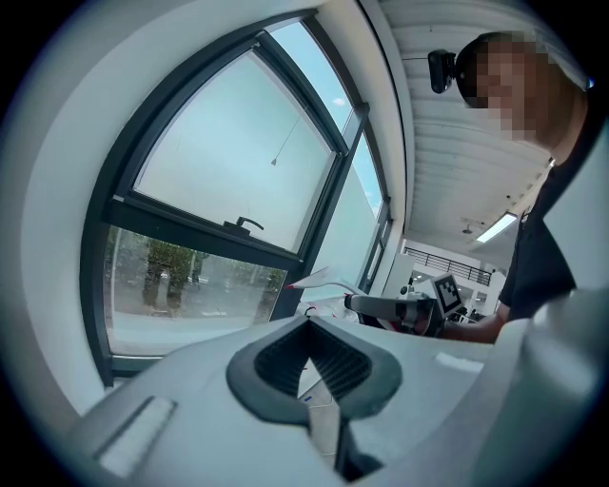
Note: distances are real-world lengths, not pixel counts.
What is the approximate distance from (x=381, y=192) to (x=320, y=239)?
6.204ft

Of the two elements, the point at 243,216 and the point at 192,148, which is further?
the point at 243,216

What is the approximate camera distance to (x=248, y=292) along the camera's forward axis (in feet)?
2.482

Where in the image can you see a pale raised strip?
[136, 437]

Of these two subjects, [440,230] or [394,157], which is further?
[440,230]

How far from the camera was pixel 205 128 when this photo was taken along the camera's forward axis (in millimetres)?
354

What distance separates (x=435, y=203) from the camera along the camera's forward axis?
6.923ft

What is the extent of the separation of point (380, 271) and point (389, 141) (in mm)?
2371

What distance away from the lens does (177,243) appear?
1.172 feet

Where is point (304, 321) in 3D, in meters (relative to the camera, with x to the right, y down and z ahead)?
(-0.004, 0.057, 0.097)

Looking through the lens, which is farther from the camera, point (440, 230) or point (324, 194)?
point (440, 230)

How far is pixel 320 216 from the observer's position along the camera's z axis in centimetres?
86.6

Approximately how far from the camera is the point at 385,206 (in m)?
2.311

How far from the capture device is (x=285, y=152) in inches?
25.68

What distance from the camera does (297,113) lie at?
0.624 m

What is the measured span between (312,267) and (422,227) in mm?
3601

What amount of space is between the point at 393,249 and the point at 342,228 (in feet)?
6.786

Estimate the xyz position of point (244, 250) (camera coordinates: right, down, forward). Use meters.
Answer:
(-0.267, 0.026, 0.556)
